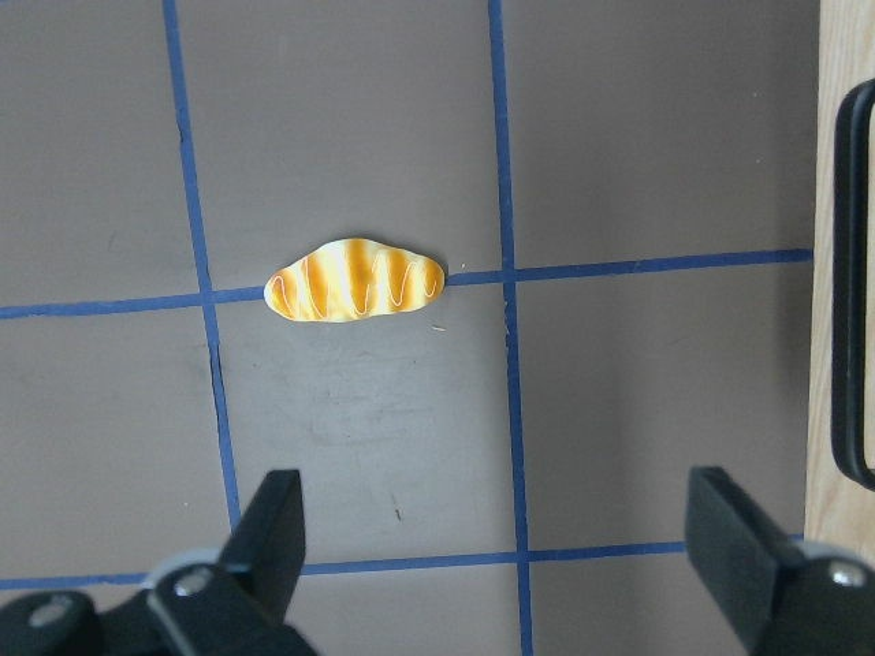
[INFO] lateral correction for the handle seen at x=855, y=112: right
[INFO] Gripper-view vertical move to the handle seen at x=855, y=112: up
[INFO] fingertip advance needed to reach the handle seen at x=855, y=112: 121 millimeters
